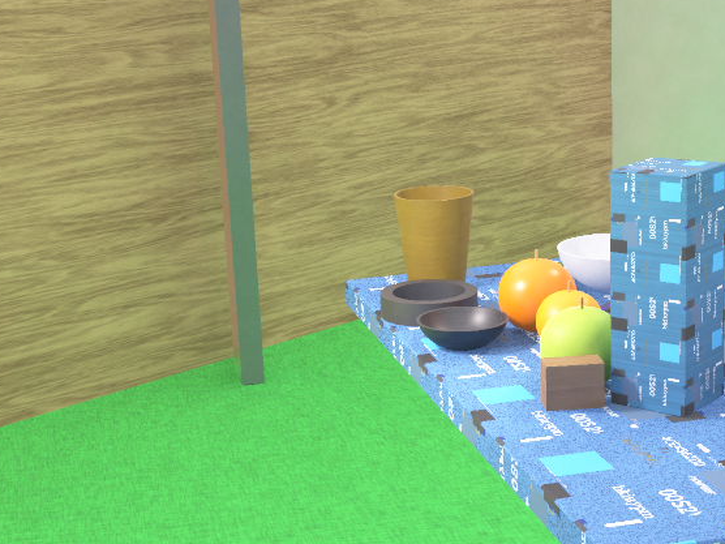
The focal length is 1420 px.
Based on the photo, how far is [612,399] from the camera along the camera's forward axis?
1.187 meters

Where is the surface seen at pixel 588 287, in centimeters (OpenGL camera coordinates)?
(24.7, -1.7, -155.7)

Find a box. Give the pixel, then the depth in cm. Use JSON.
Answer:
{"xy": [668, 283], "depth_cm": 112.9}

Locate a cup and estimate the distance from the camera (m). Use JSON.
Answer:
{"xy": [434, 231], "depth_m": 1.525}

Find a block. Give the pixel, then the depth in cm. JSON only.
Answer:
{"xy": [573, 382], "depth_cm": 117.2}

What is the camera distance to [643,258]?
1.139 meters

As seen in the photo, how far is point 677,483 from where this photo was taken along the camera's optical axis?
1.017 meters

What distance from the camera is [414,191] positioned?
1590mm

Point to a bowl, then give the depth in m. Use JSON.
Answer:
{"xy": [462, 320], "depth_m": 1.401}

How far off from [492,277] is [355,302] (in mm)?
161

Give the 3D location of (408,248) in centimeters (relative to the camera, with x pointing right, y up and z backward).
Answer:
(5.1, 2.6, -154.7)

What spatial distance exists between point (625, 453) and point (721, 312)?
0.562 ft

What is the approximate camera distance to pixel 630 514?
968mm

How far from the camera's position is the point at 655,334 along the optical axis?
1147 millimetres

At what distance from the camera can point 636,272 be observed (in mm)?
1145

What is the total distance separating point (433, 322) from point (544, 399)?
0.756 ft

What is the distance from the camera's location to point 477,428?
3.829 feet
